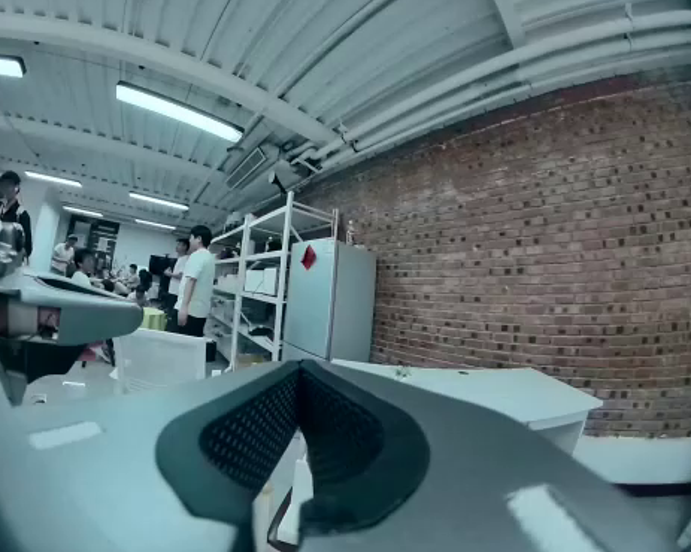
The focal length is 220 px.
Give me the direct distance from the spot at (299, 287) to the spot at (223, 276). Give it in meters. My estimate is 2.06 metres.
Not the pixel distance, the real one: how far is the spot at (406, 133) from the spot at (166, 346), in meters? They're about 2.16 metres apart.
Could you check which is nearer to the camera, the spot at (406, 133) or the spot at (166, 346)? The spot at (166, 346) is closest.
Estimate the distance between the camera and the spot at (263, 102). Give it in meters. It's 1.56 metres away.
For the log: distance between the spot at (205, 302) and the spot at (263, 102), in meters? Close to 2.00 metres.
